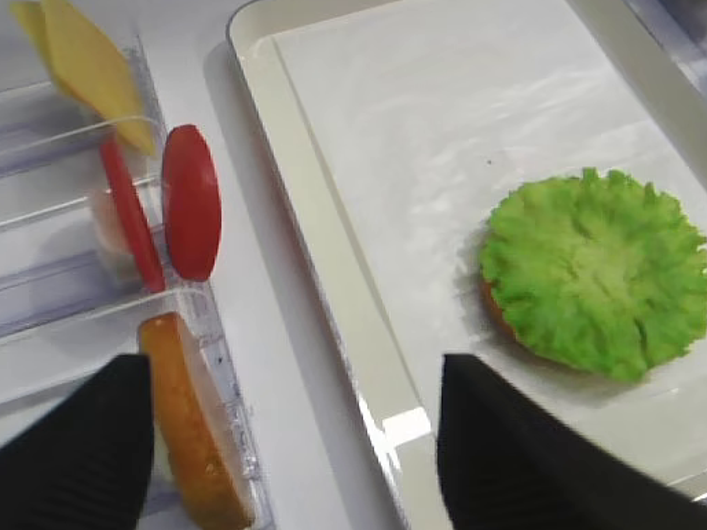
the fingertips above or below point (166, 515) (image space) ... above
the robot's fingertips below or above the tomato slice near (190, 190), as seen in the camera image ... below
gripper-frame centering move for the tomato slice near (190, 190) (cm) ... left 5.0, down 2.6
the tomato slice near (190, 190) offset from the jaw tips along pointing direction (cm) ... 21.7
